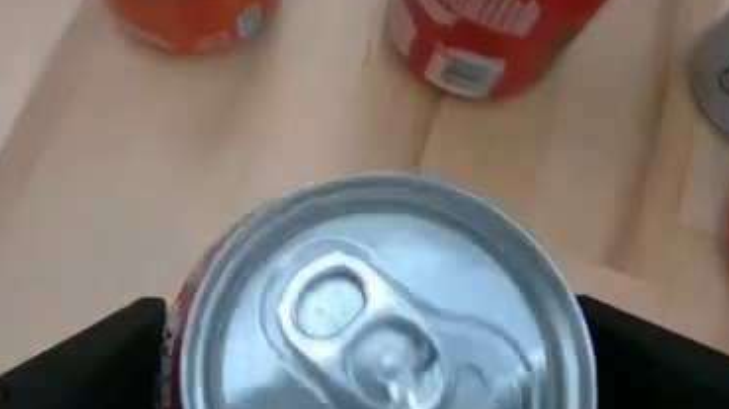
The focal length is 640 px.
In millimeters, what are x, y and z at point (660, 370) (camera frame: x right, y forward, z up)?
(36, 81, -20)

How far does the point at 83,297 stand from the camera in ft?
0.661

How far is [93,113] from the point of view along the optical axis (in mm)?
219

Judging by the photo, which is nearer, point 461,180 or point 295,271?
point 295,271

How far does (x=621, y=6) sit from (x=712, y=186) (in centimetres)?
7.7

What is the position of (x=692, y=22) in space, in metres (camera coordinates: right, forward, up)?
(0.127, 0.261, 0.071)

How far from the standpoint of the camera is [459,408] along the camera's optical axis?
8.3 centimetres

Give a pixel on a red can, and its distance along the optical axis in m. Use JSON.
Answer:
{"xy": [386, 366], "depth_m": 0.083}

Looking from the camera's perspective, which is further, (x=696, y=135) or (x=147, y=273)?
(x=696, y=135)

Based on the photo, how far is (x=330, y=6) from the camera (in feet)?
0.798

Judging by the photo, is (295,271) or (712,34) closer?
(295,271)

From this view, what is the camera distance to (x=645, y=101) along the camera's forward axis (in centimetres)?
24.8

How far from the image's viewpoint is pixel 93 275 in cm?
20.4

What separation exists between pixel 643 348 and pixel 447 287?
26 millimetres

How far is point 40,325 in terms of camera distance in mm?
197

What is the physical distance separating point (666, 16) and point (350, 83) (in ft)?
0.420

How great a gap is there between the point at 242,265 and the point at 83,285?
142 millimetres

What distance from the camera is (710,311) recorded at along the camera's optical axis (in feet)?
0.746
